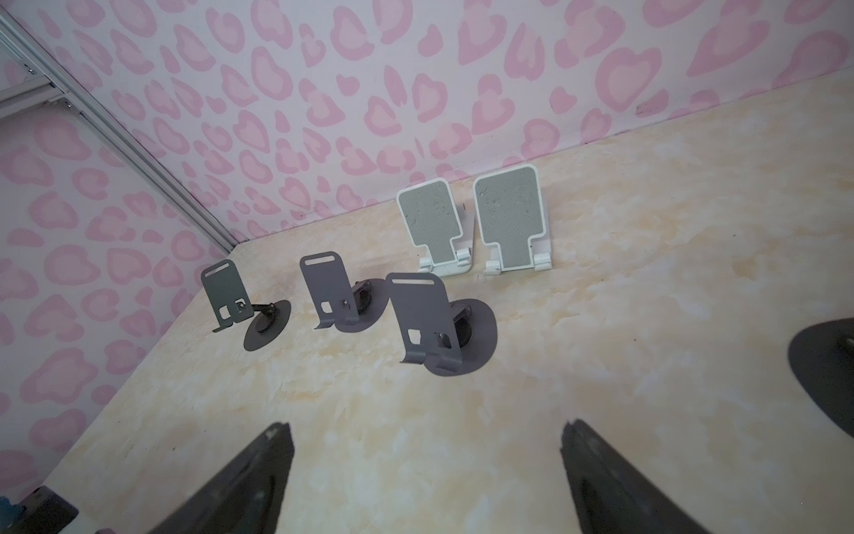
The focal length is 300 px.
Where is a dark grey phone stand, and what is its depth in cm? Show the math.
Pixel: (449, 332)
Endpoints: (436, 275), (455, 375)
Apparent span = √((455 - 436)² + (375 - 275)²) = 102 px
Actual span ≈ 8.2 cm
Depth = focal length × actual span / apparent span = 300 × 8.2 / 102 = 24.1 cm
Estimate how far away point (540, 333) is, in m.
0.272
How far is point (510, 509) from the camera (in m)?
0.201
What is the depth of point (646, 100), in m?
0.407
